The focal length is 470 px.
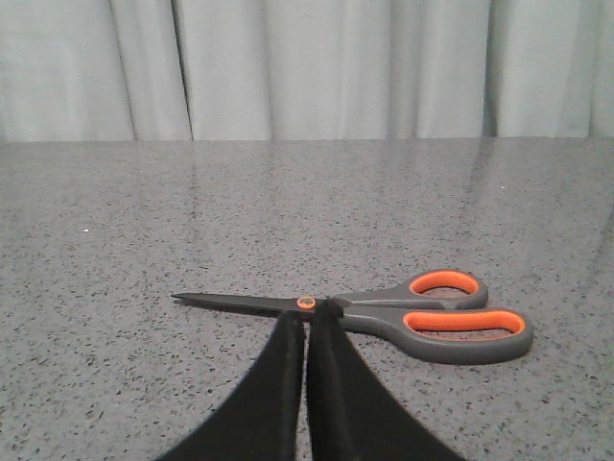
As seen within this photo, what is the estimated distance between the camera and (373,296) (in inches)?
10.97

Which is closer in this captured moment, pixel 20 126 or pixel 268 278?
pixel 268 278

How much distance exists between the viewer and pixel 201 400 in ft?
0.713

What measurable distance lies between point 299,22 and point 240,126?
0.151 metres

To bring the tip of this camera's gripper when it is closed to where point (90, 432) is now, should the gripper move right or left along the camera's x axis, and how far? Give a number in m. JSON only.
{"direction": "left", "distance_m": 0.091}

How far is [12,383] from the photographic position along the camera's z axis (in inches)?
8.92

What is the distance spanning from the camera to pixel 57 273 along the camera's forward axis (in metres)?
0.321

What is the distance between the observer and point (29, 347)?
0.251 meters

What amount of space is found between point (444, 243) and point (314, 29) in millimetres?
364

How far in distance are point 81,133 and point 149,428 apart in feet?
1.645

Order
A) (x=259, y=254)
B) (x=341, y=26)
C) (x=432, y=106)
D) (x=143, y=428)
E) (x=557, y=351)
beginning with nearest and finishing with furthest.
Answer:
(x=143, y=428) < (x=557, y=351) < (x=259, y=254) < (x=341, y=26) < (x=432, y=106)

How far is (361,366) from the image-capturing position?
8.7 centimetres

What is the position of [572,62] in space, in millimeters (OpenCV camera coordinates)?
(343, -192, 620)

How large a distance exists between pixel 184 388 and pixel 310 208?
0.227m

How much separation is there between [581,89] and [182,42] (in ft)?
1.724

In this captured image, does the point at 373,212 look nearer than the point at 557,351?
No

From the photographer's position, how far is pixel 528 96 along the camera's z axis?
644 mm

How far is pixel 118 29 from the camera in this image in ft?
1.879

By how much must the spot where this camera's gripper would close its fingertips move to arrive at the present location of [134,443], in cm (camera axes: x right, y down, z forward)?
(-7.1, 6.2, 8.0)

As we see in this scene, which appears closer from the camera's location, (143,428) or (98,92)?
(143,428)

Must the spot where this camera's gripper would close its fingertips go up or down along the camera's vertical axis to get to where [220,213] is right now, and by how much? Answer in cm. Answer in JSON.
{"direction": "up", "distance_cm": 3.1}

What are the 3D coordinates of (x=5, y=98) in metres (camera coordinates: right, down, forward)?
(-0.378, -0.141, 0.597)

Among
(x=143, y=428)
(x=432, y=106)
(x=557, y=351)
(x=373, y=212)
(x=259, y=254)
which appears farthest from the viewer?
(x=432, y=106)

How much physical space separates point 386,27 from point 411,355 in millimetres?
462

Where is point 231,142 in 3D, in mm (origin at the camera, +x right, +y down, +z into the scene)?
(-101, -91, 627)

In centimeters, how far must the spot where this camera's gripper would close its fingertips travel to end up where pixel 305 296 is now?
18.1

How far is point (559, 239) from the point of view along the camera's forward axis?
0.370 m
